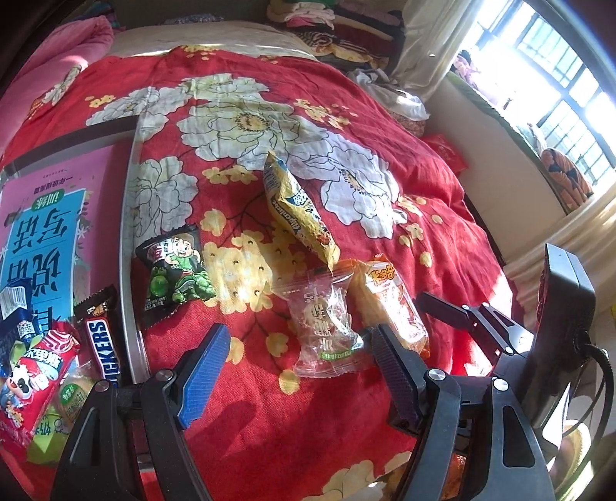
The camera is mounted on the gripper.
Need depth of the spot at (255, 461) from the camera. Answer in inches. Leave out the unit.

4

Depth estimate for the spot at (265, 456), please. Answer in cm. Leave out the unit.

12

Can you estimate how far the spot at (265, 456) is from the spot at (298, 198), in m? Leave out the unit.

0.19

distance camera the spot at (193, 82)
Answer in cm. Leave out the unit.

27

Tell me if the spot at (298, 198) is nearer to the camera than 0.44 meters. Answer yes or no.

yes

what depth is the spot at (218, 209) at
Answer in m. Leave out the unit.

0.18

